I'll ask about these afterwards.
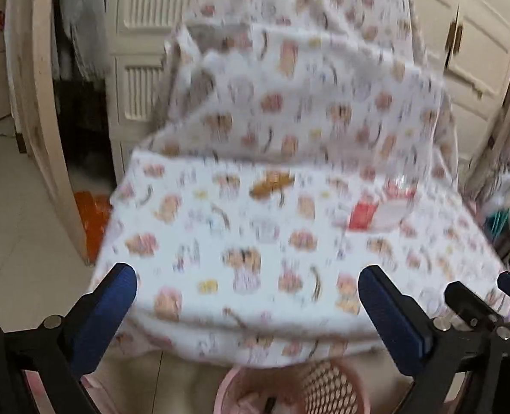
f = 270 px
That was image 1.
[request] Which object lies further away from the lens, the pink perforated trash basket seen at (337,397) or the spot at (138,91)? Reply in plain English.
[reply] The more distant is the spot at (138,91).
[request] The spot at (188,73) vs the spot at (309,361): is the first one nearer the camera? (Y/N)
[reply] N
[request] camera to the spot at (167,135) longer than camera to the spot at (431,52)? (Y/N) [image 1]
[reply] N
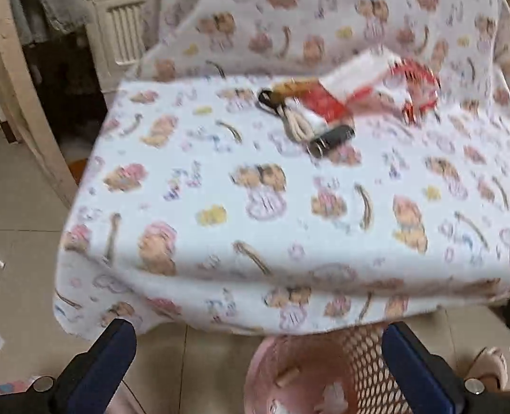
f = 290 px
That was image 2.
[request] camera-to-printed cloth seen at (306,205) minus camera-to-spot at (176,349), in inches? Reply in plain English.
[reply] Something like -12.5 in.
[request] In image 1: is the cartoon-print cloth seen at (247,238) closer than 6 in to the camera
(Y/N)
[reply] N
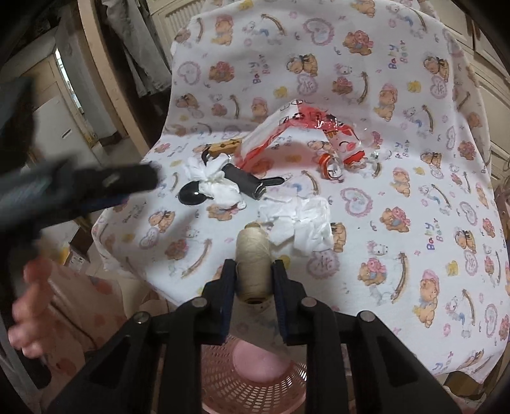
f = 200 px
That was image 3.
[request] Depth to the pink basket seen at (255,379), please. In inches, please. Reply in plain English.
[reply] I'd say 14.7 in.
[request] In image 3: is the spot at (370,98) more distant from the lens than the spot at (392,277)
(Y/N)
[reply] Y
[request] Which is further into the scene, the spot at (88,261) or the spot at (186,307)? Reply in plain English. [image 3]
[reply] The spot at (88,261) is the more distant one.
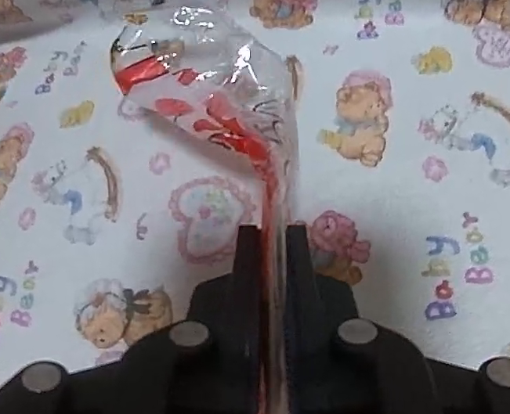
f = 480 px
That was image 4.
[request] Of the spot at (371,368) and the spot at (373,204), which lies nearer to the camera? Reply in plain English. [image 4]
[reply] The spot at (371,368), I think.
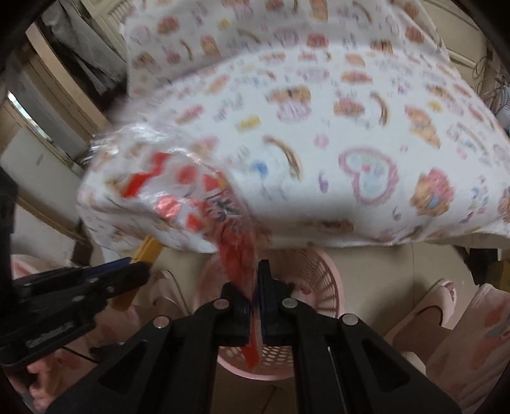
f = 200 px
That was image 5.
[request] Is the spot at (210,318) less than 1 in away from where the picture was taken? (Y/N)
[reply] N
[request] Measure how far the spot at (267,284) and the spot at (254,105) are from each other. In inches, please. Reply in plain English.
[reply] Approximately 5.3 in.
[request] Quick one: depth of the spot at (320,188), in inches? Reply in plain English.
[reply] Depth: 3.7 in.
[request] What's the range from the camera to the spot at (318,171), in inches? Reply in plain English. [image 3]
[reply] 7.8 in, roughly.
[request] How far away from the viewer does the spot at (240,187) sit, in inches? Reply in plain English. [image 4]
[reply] It's roughly 7.1 in from the lens.
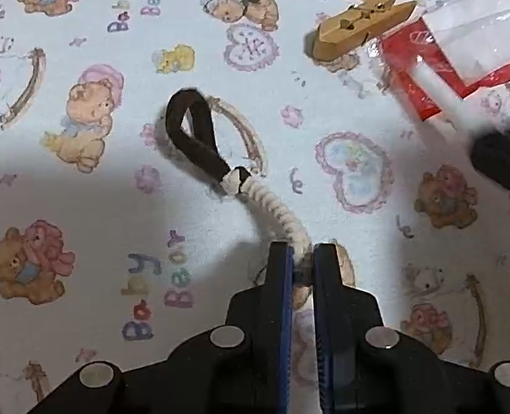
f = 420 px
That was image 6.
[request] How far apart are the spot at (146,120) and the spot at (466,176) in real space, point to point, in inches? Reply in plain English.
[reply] About 5.5 in.
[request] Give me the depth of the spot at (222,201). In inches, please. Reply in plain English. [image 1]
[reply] Somewhere near 12.2 in.
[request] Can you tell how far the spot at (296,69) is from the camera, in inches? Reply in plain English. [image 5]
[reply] I'd estimate 6.3 in.
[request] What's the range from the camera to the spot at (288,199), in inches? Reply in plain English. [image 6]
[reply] I'd estimate 6.1 in.
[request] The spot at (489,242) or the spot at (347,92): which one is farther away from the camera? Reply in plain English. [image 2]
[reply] the spot at (347,92)
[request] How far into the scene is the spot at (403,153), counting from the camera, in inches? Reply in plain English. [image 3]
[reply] 7.6 in or so.
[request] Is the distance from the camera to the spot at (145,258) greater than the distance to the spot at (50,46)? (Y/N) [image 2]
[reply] N
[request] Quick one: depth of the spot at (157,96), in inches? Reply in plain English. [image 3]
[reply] The depth is 26.6 in.
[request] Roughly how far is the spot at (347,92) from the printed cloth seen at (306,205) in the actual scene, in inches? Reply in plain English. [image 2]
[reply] I get 4.8 in.
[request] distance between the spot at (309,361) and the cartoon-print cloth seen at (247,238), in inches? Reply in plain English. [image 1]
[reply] Approximately 6.7 in.
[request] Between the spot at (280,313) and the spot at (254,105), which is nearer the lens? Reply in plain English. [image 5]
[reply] The spot at (280,313) is nearer the lens.
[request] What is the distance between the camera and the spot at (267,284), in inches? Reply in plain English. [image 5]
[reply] The depth is 3.7 in.
